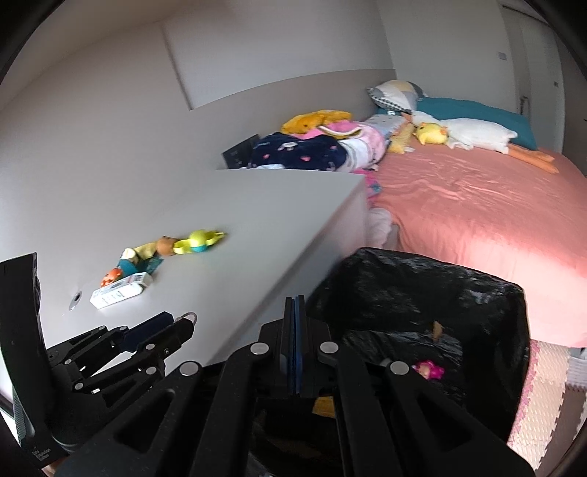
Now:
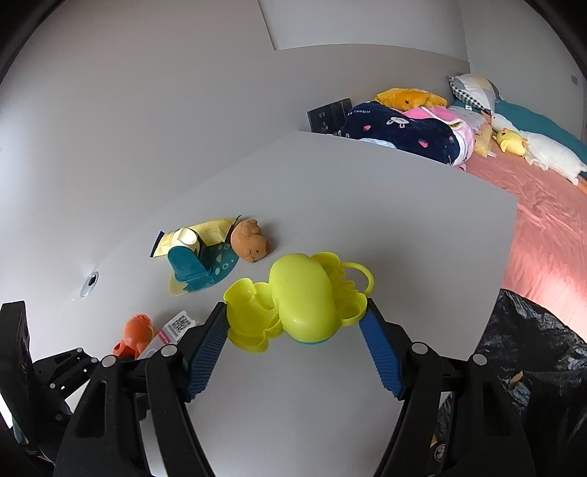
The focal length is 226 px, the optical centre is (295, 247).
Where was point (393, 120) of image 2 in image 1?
[283, 146]
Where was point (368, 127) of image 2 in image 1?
[267, 155]
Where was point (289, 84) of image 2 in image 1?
[204, 134]
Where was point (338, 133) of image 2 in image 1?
[248, 165]
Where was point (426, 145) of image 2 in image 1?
[308, 159]
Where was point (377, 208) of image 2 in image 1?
[243, 211]
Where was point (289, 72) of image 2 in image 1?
[203, 125]
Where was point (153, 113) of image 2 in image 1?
[110, 171]
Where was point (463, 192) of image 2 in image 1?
[310, 186]
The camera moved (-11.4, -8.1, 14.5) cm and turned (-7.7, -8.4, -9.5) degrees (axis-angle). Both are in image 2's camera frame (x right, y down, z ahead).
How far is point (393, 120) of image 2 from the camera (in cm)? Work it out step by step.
Match in image 1: (283, 146)
Lens distortion: too large to triangulate
Depth by eye ~ 42.1 cm
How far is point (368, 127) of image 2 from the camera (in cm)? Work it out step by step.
Match in image 1: (267, 155)
Lens distortion: too large to triangulate
Depth by eye ~ 46.0 cm
